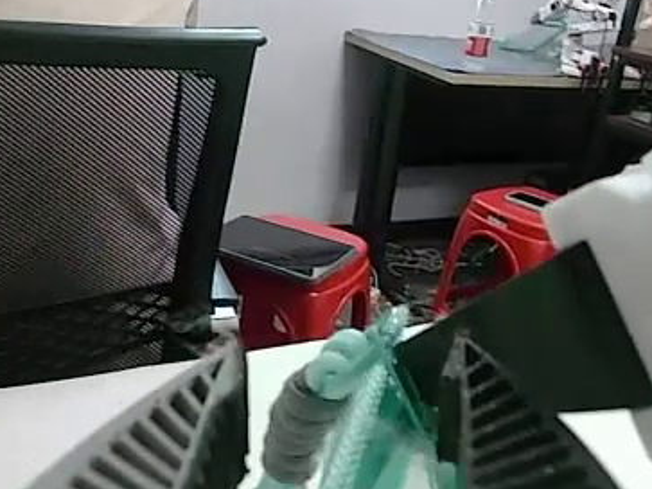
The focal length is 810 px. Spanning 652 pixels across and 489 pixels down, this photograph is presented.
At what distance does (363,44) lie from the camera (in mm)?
2401

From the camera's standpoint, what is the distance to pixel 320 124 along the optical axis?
102.37 inches

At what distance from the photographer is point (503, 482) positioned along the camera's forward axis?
10.0cm

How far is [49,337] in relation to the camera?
0.655 m

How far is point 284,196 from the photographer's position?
2642 mm

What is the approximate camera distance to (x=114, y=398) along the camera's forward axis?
508 millimetres

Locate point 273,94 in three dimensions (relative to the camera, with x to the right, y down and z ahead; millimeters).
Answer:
(-162, -467, 2501)

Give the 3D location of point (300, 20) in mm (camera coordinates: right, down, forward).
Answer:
(-77, -683, 2449)

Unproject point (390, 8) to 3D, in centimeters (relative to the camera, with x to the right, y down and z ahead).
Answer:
(20.5, -74.8, 255.0)

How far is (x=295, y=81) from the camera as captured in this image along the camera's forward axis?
2515 mm

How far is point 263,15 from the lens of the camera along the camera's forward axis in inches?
94.39

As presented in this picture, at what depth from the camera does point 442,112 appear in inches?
100.95
